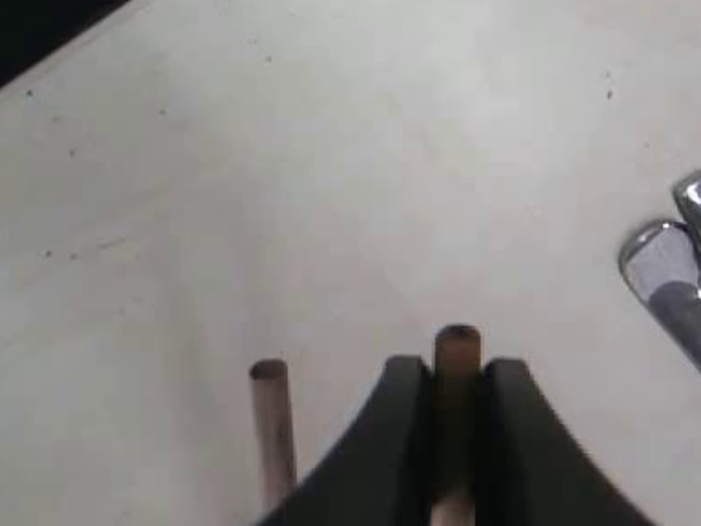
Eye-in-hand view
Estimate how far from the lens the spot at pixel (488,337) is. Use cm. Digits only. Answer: 21.5
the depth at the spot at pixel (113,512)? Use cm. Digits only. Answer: 21.6
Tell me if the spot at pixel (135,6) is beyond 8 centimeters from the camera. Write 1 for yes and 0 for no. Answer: 1
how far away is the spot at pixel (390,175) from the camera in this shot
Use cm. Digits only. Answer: 19.7
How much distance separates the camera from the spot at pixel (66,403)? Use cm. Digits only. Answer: 20.5
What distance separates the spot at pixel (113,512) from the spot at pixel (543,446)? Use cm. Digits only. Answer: 14.8
